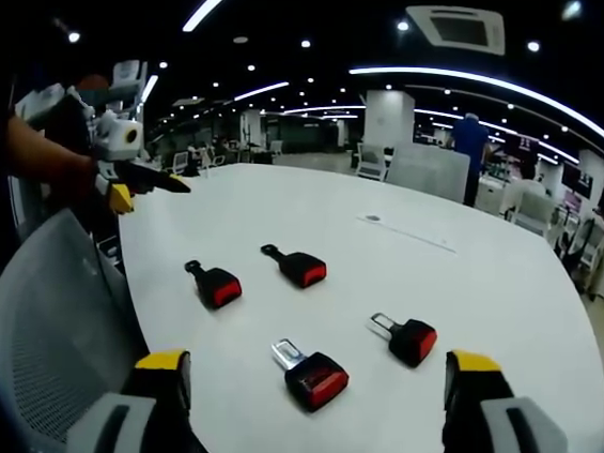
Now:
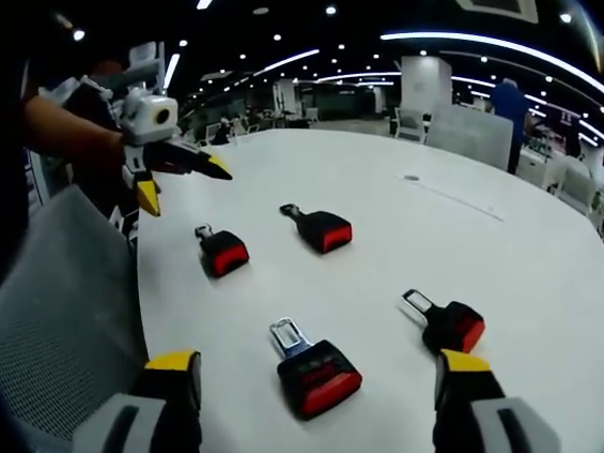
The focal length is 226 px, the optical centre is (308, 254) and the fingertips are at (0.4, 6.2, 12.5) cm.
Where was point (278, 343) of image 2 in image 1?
[279, 358]
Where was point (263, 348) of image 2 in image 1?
[267, 364]
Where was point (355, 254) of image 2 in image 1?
[330, 288]
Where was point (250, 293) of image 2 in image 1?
[247, 322]
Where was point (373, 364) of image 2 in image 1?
[354, 368]
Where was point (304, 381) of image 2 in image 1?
[309, 380]
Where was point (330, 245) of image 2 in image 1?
[309, 281]
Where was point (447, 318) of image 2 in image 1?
[406, 332]
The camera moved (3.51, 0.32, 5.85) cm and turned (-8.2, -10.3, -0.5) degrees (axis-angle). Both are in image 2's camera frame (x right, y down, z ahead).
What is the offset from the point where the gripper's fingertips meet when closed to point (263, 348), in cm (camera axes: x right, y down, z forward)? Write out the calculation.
Match in image 1: (267, 364)
Lens distortion: small
Without the rotation = (267, 364) rotated by (8.2, 10.3, 0.5) degrees = (308, 325)
Disparity in x = 308 - 263 = 45 px
Pixels from centre = 308 - 308 = 0 px
Depth = (focal length * move right - pixels from centre * move ahead) / disparity = (226 * 3.51 - 0 * 5.85) / 45 = (793.26 - 0) / 45 = 793.26 / 45 = 17.6 cm
Right of the camera ≈ -3.8 cm
Down from the camera ≈ 7.9 cm
From the fingertips = (right, down, depth) - fingertips = (-3.8, 7.9, 17.6) - (0.4, 6.2, 12.5) = (-4.2, 1.7, 5.1) cm
Between the fingers? no
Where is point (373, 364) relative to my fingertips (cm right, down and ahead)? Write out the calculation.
Match in image 1: (354, 368)
Lens distortion: too large to triangulate
Depth ≈ 16.2 cm
Right of the camera ≈ 5.3 cm
Down from the camera ≈ 8.9 cm
From the fingertips = (right, down, depth) - fingertips = (5.3, 8.9, 16.2) - (0.4, 6.2, 12.5) = (4.9, 2.7, 3.7) cm
Between the fingers? no
